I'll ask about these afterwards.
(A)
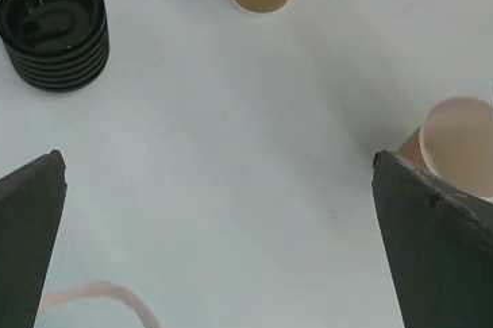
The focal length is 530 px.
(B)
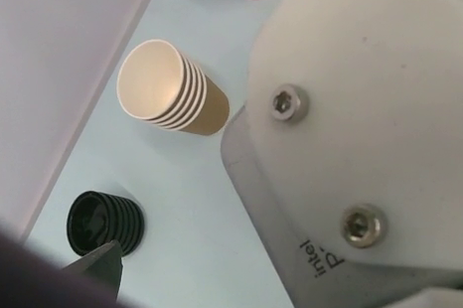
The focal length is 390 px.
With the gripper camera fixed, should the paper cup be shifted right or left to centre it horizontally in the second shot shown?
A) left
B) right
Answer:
B
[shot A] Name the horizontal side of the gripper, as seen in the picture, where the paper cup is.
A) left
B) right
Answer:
B
